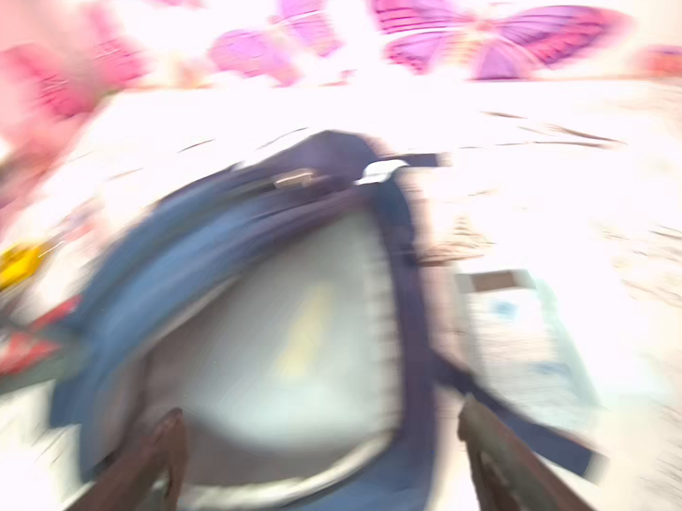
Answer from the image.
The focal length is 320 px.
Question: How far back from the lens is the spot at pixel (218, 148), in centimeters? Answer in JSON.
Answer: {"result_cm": 53.5}

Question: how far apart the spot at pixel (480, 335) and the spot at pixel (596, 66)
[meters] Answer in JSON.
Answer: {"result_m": 0.472}

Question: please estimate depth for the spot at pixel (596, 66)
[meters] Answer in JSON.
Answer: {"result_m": 0.510}

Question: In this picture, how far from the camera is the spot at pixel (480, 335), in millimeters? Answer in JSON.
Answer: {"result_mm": 338}

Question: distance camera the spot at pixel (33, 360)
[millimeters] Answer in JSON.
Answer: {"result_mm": 168}

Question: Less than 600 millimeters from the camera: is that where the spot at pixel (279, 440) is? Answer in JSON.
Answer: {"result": true}

